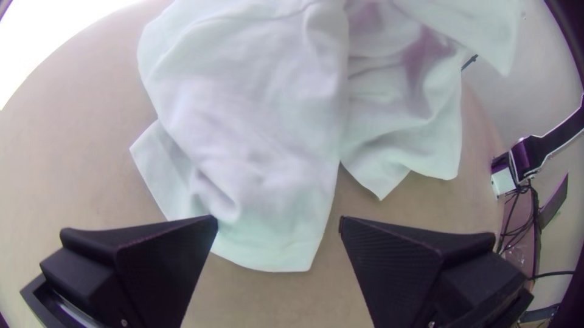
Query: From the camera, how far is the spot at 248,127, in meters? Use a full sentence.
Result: Seen from the camera, the spot at 248,127 lies at a depth of 0.114 metres.
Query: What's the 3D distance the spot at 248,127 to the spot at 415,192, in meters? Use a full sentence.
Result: Taking depth into account, the spot at 248,127 and the spot at 415,192 are 0.178 metres apart.
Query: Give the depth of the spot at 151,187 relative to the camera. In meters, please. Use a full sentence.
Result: The z-distance from the camera to the spot at 151,187 is 0.124 metres.
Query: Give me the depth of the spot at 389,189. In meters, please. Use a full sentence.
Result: The picture puts the spot at 389,189 at a depth of 0.165 metres.
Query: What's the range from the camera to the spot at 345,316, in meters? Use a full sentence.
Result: The spot at 345,316 is at a depth of 0.127 metres.
